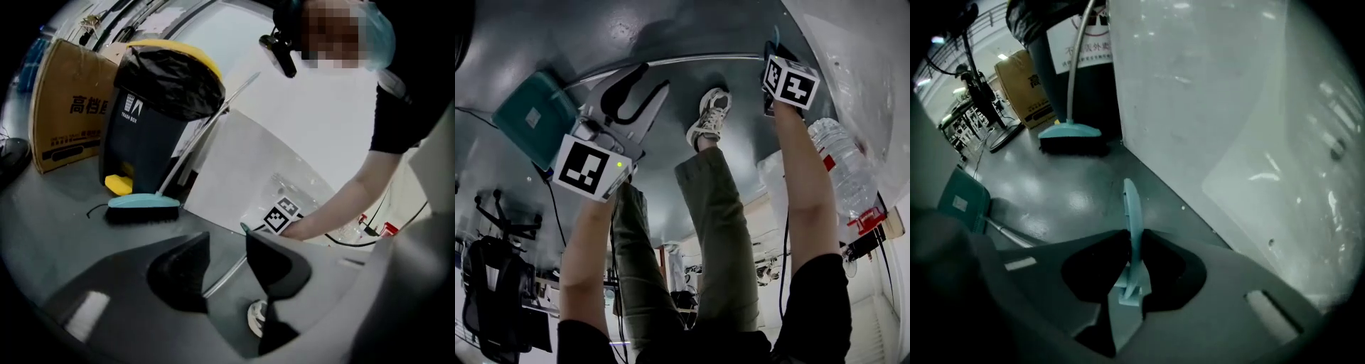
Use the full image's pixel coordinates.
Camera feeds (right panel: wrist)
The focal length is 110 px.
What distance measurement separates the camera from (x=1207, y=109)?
11.2cm

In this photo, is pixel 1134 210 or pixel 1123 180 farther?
pixel 1123 180

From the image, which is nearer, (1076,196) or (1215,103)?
(1215,103)

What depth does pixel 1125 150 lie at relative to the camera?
1.221 feet

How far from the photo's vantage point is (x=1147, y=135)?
0.24 meters

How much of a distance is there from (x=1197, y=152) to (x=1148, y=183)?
0.17 metres

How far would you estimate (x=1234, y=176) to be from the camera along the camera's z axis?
0.424 ft

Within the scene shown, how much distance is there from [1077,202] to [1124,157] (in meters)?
0.20

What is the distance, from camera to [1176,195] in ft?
0.94

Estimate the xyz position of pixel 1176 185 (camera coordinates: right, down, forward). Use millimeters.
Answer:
(98, 15, 263)

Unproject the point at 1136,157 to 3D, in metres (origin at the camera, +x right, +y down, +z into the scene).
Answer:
(-0.003, -0.073, 0.358)

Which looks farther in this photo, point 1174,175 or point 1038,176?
point 1038,176

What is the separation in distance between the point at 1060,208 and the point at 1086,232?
10.6 cm

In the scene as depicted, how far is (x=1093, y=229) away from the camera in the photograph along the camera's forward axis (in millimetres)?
240

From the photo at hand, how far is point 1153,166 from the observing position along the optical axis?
30.3 cm

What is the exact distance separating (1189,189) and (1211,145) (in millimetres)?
118

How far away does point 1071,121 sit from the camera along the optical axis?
272 mm
